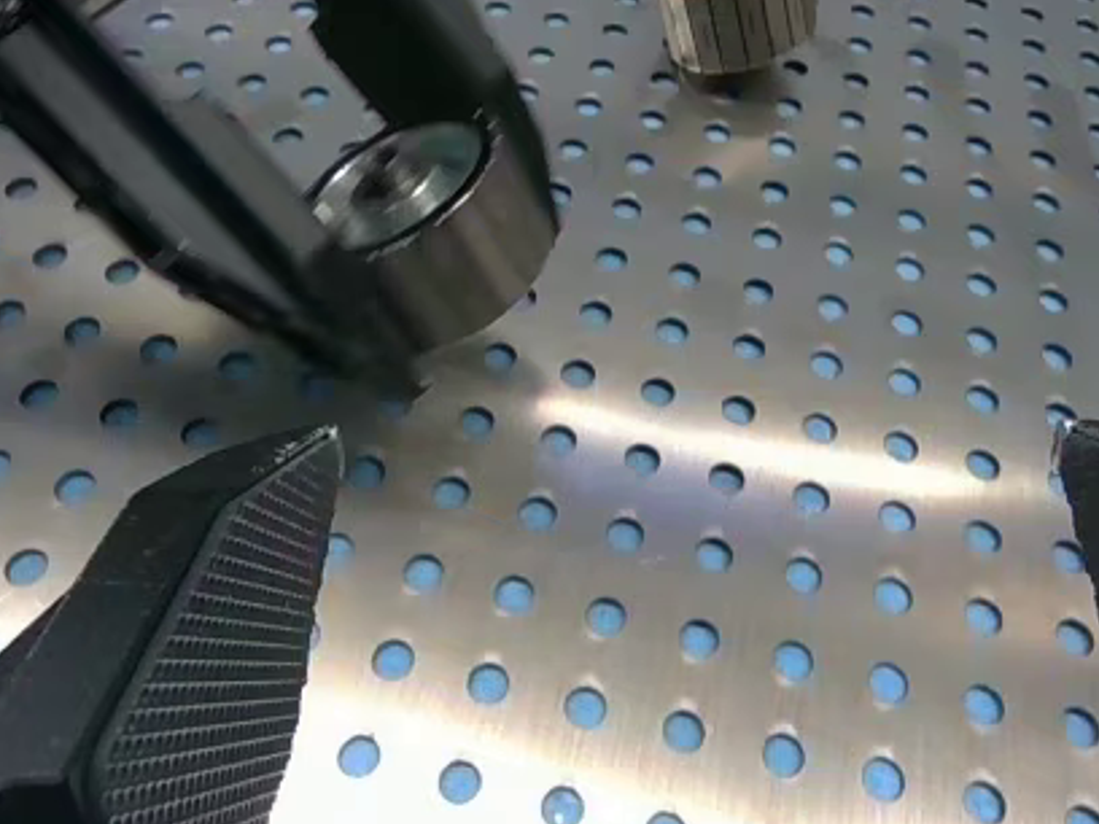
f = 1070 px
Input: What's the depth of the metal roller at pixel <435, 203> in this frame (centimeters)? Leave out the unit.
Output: 18
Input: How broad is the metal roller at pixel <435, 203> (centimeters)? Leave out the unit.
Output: 3
